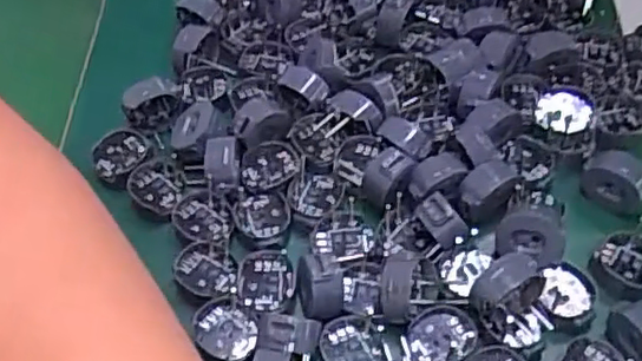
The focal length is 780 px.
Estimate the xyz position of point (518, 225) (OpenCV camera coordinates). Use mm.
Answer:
(85, 19, 335)

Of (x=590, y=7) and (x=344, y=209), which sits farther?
(x=590, y=7)

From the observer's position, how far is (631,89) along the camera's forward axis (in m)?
0.388

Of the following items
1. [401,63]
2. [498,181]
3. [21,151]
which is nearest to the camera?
[21,151]

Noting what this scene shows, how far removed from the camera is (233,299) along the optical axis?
330mm

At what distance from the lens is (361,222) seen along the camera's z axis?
0.351m

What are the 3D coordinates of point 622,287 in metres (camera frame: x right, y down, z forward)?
(0.127, 0.045, 0.330)

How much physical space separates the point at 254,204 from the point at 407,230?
7.1 centimetres

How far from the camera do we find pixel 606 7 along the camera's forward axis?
419mm

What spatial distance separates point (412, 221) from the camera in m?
0.350

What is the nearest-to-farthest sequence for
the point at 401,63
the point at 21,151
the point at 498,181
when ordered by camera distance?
the point at 21,151 → the point at 498,181 → the point at 401,63

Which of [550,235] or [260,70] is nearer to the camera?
[550,235]

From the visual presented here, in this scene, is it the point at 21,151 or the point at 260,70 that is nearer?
the point at 21,151

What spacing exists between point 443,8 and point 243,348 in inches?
8.67

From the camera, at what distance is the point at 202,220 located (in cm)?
35.7

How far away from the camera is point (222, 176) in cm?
36.2

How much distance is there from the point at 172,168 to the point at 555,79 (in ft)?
0.641

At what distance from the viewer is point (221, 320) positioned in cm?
32.5

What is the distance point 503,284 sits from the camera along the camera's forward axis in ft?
1.014

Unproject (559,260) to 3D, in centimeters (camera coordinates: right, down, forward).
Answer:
(10.3, 3.4, 33.7)

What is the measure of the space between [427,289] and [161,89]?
165mm

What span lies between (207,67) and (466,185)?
0.153m
